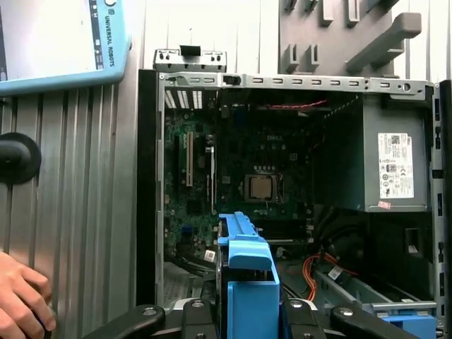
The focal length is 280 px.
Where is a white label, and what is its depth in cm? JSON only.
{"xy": [394, 145], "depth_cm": 32.9}
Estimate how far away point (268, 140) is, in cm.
45.9
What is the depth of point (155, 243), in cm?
29.3
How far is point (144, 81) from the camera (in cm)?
29.4
